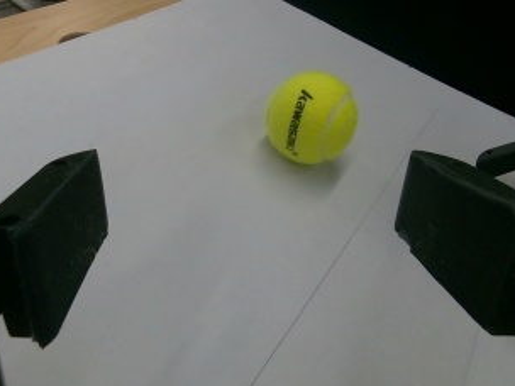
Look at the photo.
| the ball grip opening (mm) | 62 |
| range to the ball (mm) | 242 |
